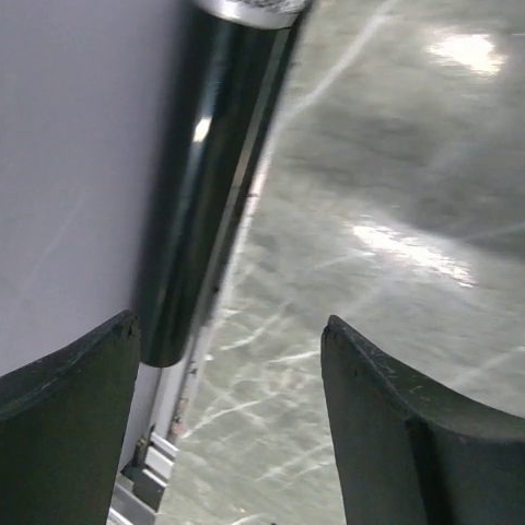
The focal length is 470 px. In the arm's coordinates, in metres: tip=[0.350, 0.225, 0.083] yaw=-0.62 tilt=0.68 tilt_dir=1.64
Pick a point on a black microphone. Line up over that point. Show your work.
Black microphone: at (243, 32)
Spot straight below the gripper: (312, 251)
Offset right in the image ≈ -0.023 m
Offset up in the image ≈ 0.087 m
Image right, in the arm's axes = (cos(yaw), sin(yaw)) = (cos(-0.62), sin(-0.62)) = (0.814, -0.581)
Image up, in the arm's axes = (-sin(yaw), cos(yaw)) = (0.581, 0.814)
Move = offset right * image right + offset up * image up = -0.023 * (0.814, -0.581) + 0.087 * (0.581, 0.814) = (0.032, 0.084) m
Target = tip + move = (0.350, 0.225) + (0.032, 0.084) = (0.382, 0.309) m
Length of the move = sqrt(0.032^2 + 0.084^2) = 0.090 m
Lined up to begin with (within 0.02 m)? 0.090 >= 0.02, so no
